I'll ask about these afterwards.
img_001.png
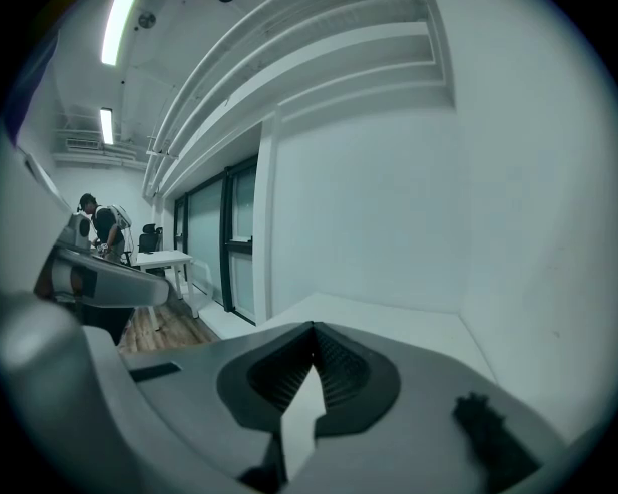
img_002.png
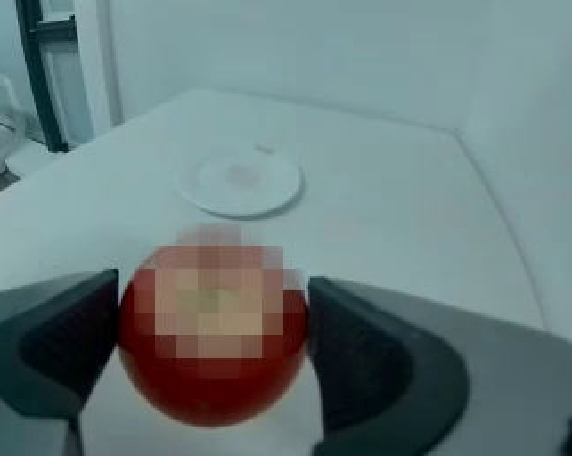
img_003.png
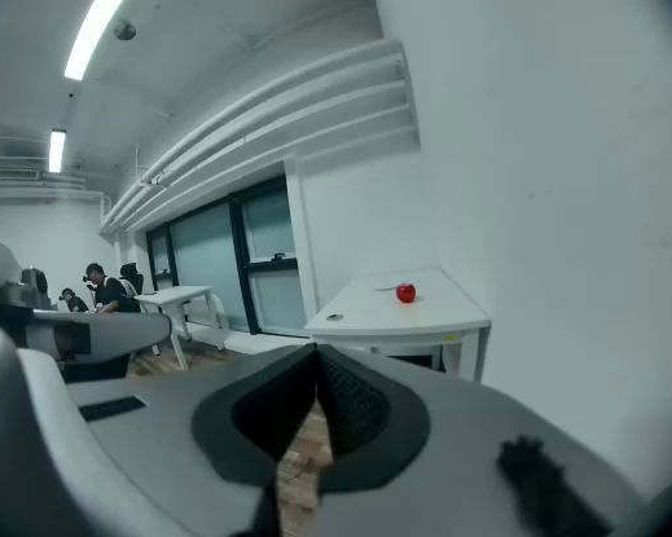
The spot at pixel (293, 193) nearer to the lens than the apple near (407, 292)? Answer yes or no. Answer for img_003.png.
No.
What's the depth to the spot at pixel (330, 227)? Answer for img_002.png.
About 11.6 in.
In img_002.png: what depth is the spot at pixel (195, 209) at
About 11.1 in.
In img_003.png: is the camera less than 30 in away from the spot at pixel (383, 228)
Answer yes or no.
No.
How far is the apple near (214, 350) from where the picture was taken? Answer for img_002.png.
About 3.2 in.
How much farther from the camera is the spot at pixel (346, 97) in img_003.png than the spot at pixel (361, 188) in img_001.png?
20.4 in.
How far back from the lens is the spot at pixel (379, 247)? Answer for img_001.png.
About 21.8 in.
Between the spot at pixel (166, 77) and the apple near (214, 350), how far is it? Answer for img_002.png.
About 28.5 in.
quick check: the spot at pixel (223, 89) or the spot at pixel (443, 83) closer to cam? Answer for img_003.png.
The spot at pixel (443, 83).
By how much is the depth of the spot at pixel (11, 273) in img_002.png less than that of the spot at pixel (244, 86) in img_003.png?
45.7 in.
